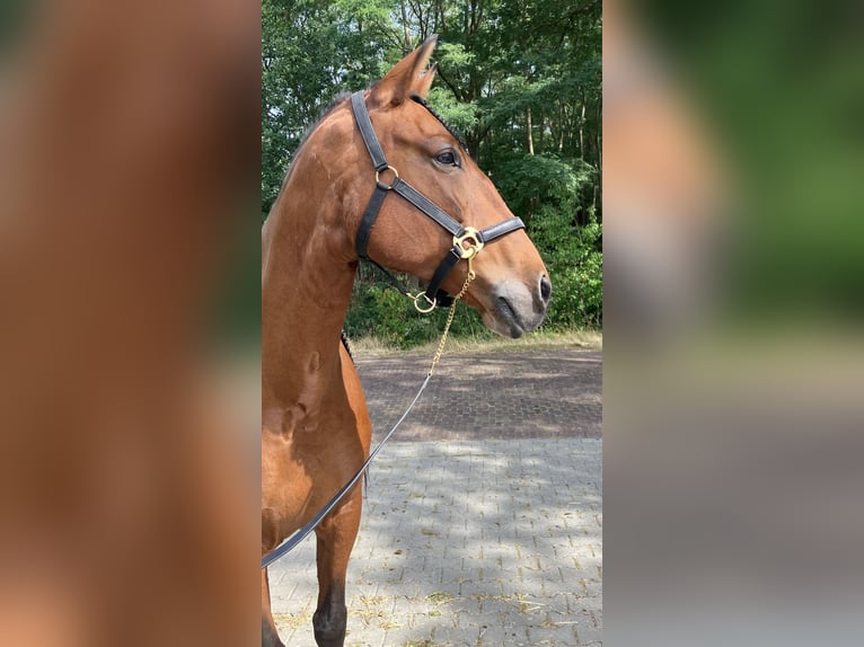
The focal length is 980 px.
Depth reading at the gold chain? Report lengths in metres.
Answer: 2.34
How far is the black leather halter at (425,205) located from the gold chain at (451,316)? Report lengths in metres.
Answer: 0.30
